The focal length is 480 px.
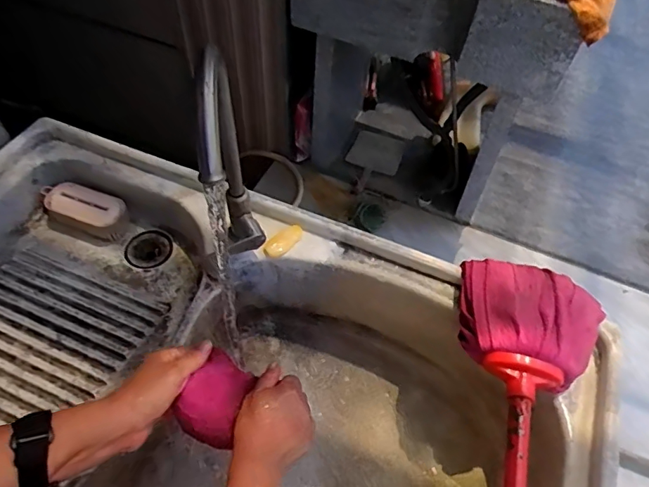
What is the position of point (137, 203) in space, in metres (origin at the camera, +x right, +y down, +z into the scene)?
(-0.280, -0.059, 0.714)

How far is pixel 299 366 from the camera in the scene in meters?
0.721

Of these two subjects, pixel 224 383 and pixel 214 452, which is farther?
pixel 214 452

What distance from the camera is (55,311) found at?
2.071 feet

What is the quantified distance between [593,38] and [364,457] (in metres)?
0.964

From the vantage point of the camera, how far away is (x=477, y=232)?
5.296ft

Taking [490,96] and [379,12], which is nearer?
[379,12]

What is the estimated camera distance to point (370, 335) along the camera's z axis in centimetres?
72.5

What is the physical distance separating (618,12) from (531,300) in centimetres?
230.2

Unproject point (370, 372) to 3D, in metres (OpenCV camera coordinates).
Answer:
(0.070, 0.196, 0.723)

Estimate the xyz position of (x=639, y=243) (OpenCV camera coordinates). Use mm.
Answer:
(1083, -1, 1640)

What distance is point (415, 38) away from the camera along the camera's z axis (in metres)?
1.195

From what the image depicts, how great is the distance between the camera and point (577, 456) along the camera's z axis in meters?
0.504

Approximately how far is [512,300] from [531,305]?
0.022 meters

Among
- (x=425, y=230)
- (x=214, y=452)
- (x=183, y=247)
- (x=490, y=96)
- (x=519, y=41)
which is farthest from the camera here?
(x=490, y=96)

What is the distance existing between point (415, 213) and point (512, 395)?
1163mm

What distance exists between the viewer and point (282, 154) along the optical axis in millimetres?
1786

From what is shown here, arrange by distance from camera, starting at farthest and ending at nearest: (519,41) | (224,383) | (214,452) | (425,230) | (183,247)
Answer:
(425,230) > (519,41) > (183,247) > (214,452) > (224,383)

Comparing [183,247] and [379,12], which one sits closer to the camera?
[183,247]

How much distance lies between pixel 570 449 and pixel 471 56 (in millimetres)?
955

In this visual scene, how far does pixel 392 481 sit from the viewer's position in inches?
25.83

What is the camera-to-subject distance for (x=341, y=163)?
5.451 feet

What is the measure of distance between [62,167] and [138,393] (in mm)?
441
